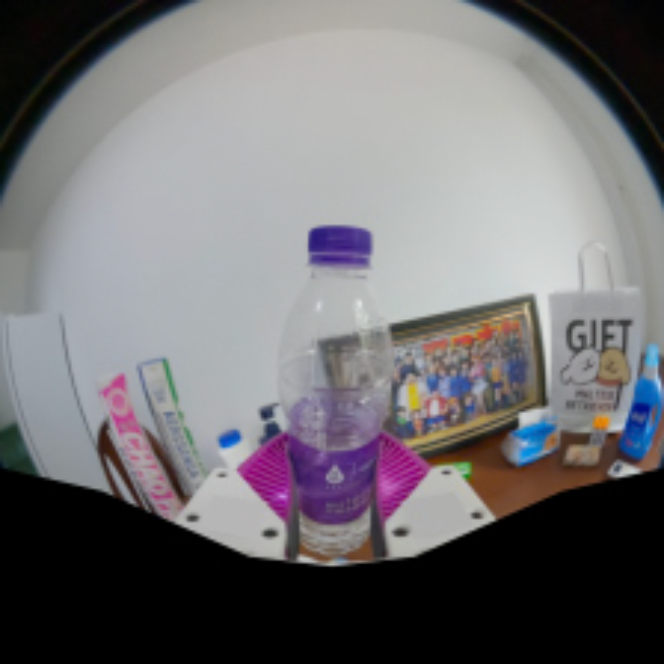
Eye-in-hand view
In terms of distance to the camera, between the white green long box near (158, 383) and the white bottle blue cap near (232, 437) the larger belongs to the white bottle blue cap.
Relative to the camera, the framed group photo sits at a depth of 22.6in.
